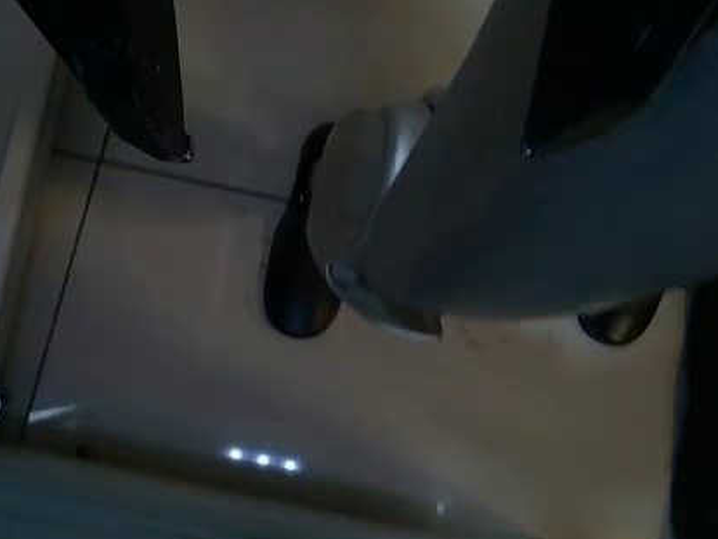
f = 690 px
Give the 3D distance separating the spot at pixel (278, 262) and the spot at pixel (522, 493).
0.288 meters.
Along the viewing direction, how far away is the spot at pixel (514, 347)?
0.627 meters.
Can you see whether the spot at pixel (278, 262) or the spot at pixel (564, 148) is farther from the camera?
The spot at pixel (278, 262).
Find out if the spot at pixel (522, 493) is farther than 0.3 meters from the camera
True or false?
True.
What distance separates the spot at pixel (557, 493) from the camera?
0.616 meters.
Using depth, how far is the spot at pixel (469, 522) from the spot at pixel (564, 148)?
0.551 meters.
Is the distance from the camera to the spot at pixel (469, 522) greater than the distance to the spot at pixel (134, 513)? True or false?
True.
